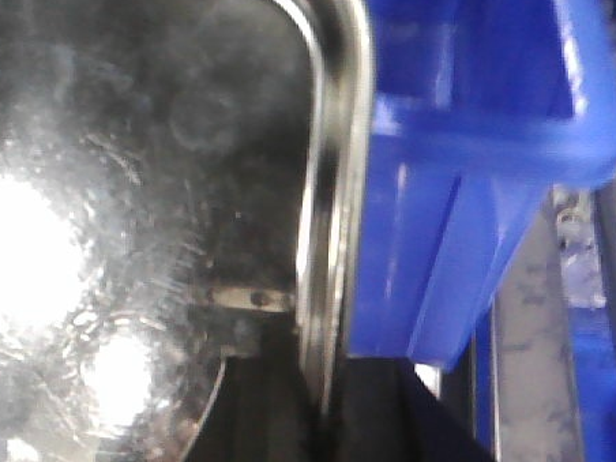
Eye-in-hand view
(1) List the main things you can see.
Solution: Shiny metal surface with a rim, blue plastic container, dark gripper parts
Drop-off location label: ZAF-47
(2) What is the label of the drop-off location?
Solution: ZAF-47
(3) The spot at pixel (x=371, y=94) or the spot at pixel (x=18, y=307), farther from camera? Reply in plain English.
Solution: The spot at pixel (x=18, y=307) is the farther one.
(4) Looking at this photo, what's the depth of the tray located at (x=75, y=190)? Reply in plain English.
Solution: Maybe 6.0 inches.
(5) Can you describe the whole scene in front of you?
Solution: A shiny, scuffed metal surface with a curved rim fills the left side, with bright reflections on it. To the right is a glossy blue plastic container, with a greyish strip and more blue beyond it. Dark, blurry shapes that look like part of the gripper are at the bottom edge.
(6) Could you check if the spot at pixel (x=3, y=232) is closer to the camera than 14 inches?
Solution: Yes.
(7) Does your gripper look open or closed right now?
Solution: It looks closed, though it's blurry
